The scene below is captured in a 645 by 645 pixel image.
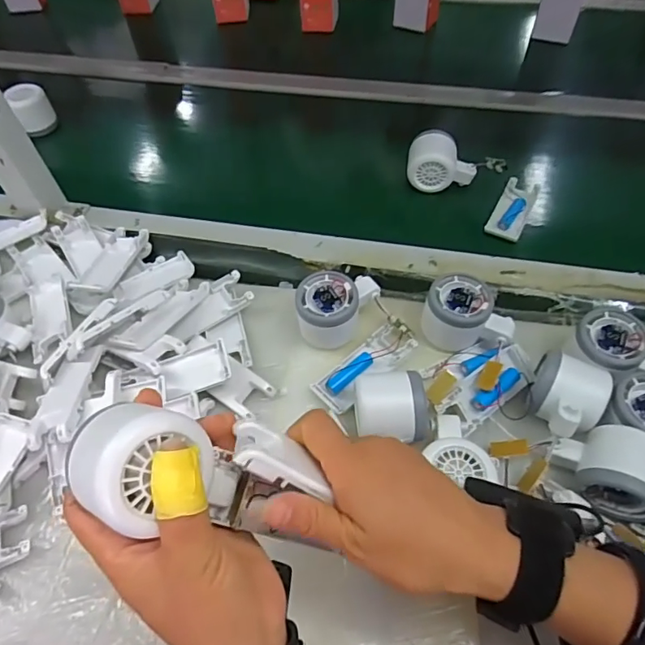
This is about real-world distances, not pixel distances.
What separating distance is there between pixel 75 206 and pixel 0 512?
37.1cm

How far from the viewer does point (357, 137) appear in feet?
4.206

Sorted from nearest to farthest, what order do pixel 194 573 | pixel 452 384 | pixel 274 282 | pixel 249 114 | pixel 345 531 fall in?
pixel 194 573, pixel 345 531, pixel 452 384, pixel 274 282, pixel 249 114

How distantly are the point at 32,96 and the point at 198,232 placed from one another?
354mm

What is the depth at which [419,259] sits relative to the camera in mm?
559

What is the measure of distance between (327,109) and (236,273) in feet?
2.889

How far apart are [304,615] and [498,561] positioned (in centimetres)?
16.6

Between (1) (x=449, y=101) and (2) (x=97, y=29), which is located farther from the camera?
(2) (x=97, y=29)

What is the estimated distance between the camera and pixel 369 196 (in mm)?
1369

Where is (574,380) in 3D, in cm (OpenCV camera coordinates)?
(20.5, 4.7, 40.4)

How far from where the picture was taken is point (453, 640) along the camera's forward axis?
1.126 ft

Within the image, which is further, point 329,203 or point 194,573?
point 329,203

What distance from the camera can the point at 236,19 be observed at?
91.0 cm

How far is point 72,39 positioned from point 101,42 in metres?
0.081

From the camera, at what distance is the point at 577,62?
2.963 feet

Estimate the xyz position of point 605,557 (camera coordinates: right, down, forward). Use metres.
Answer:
(0.150, 0.125, 0.263)

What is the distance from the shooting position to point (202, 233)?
23.07 inches

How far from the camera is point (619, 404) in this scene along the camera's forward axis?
39.8cm

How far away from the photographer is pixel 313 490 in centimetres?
27.0

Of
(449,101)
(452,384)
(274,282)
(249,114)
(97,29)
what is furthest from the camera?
(97,29)

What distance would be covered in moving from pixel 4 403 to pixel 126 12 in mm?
831

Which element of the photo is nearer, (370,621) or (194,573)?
(194,573)

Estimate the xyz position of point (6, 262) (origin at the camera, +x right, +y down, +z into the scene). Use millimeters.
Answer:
(-353, -67, 556)
